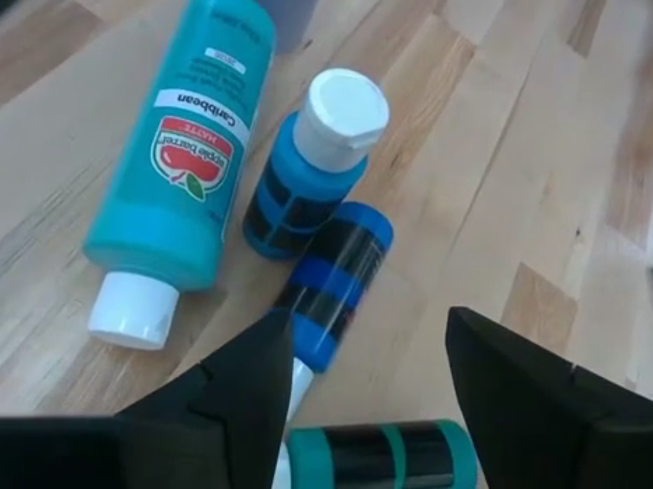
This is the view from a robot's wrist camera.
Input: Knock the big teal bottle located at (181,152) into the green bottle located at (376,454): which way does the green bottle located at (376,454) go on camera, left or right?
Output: right
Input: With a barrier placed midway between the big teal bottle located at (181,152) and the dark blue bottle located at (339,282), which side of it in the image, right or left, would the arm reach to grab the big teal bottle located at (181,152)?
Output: left
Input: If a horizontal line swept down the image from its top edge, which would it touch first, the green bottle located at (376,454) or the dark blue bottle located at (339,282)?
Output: the dark blue bottle
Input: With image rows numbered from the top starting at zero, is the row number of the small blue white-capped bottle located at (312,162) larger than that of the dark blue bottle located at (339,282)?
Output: no
